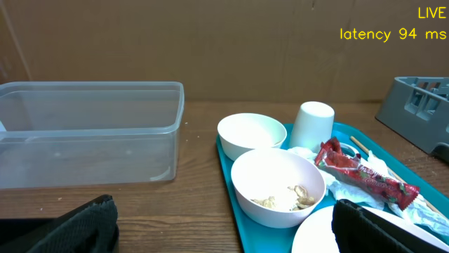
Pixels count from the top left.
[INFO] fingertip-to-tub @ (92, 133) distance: 24.2 centimetres
